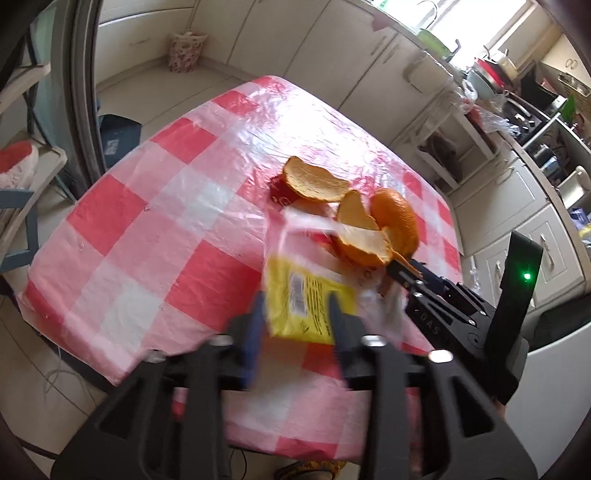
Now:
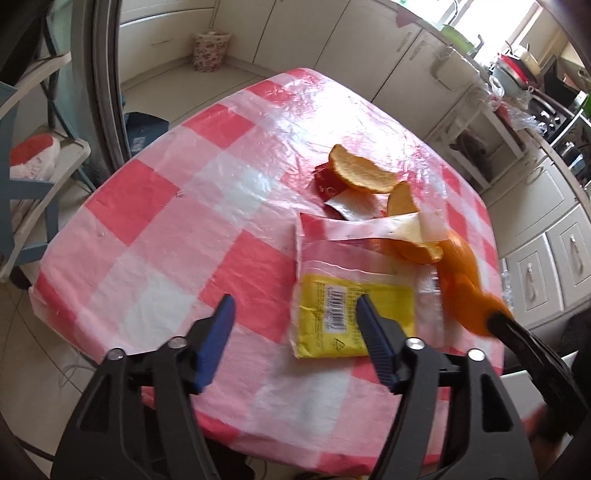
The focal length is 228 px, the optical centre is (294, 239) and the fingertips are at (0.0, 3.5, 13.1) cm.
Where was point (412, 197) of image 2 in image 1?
[363, 204]
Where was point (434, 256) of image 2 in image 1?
[382, 259]
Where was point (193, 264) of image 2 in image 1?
[160, 271]
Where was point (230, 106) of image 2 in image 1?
[195, 119]
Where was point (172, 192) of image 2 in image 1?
[141, 207]
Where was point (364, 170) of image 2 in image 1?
[318, 179]
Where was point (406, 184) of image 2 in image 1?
[357, 193]
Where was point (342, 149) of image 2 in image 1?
[298, 160]
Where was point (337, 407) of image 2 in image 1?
[290, 395]
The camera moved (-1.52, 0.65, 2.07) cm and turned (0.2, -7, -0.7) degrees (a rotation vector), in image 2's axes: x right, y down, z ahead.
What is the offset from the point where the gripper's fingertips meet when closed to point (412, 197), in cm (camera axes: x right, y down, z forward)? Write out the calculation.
In image 1: (363, 204)
Lens distortion: too large to triangulate
Depth by eye ≈ 20.1 cm
Right of the camera ≈ 11.7 cm
Down from the camera ≈ -4.2 cm
From the fingertips = (right, down, depth) − fingertips = (11.7, -4.2, 20.1) − (0.0, 3.5, 13.1) = (11.7, -7.7, 7.0) cm
Between the fingers? no
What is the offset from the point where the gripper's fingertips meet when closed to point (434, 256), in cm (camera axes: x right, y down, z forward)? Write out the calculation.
In image 1: (382, 259)
Lens distortion: too large to triangulate
Depth by eye ≈ 17.2 cm
Right of the camera ≈ 12.3 cm
Down from the camera ≈ 1.5 cm
From the fingertips = (right, down, depth) − fingertips = (12.3, 1.5, 17.2) − (0.0, 3.5, 13.1) = (12.3, -2.0, 4.1) cm
Between the fingers? no
